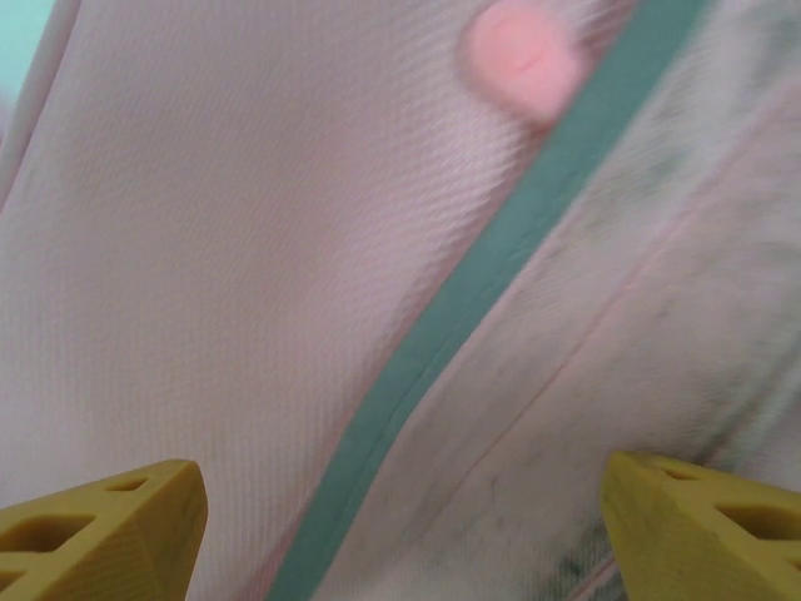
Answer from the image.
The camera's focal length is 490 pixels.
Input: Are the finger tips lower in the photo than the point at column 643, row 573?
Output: No.
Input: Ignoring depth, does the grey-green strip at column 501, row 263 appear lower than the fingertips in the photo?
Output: No.
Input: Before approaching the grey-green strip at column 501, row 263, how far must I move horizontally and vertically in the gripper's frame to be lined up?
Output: 0.018m to the right / 0.038m up.
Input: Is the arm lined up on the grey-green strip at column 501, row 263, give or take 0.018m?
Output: No.
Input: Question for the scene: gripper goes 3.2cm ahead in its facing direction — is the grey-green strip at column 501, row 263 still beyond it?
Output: No.
